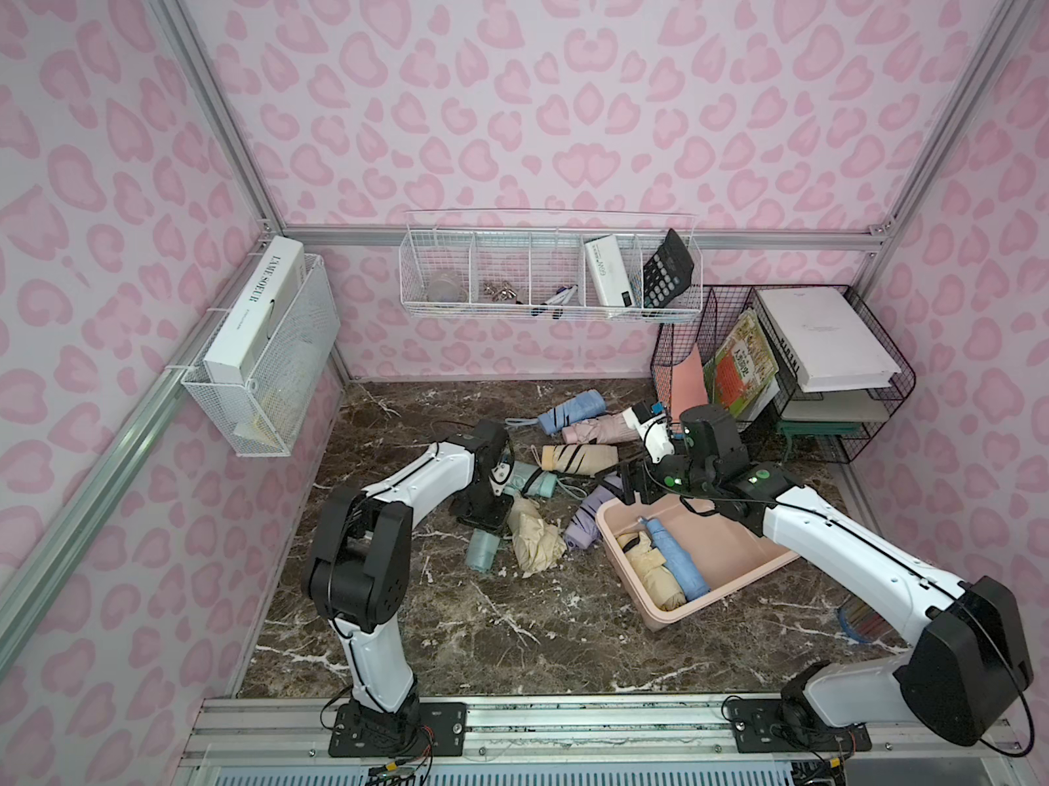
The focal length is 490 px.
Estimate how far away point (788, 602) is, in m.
0.88
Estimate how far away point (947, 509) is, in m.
0.87
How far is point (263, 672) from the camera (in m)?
0.81
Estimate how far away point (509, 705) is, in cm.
78.0
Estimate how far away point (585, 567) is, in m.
0.92
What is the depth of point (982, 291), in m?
0.80
